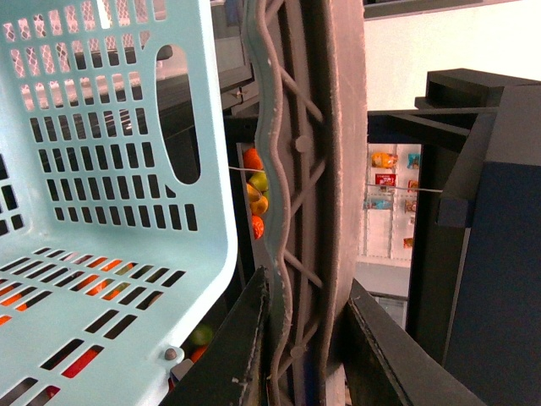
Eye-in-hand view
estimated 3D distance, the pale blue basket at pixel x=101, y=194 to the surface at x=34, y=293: 10.2 centimeters
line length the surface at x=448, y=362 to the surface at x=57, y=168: 46.7 centimeters
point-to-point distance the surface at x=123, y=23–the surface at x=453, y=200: 31.8 centimeters
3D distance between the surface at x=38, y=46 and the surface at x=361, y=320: 32.4 centimeters
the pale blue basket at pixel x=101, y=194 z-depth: 31.4 centimeters
